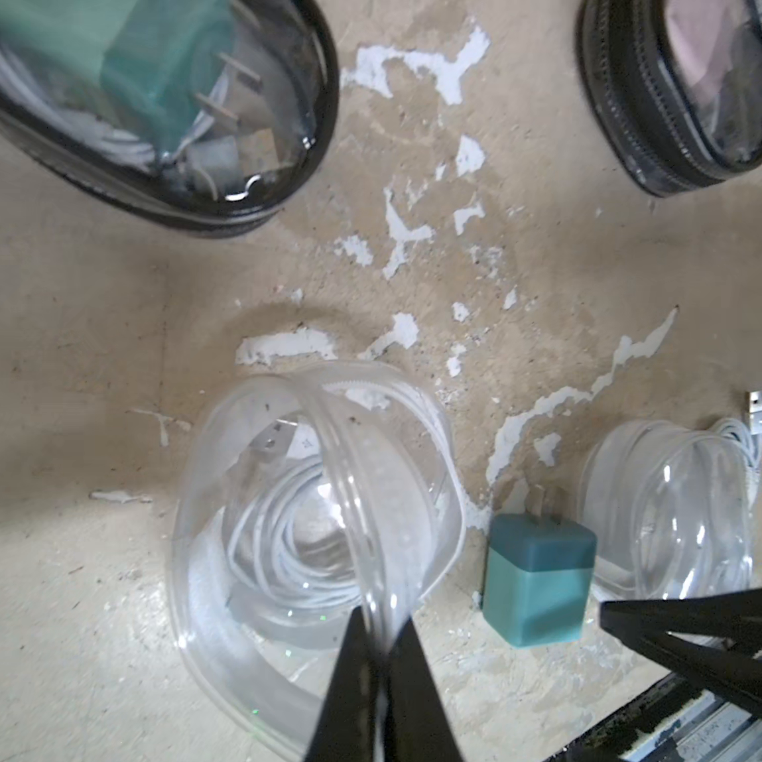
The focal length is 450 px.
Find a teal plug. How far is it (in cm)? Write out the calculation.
Position in the image: (538, 551)
Edge pixels: (486, 576), (589, 589)
Apparent size = sqrt((589 - 486)^2 + (589 - 576)^2) = 104 px
Real size: about 4.3 cm
Depth = focal length * real size / apparent size = 450 * 4.3 / 104 = 18.6 cm
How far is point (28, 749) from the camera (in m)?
0.14
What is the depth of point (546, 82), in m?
0.20
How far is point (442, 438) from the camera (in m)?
0.18
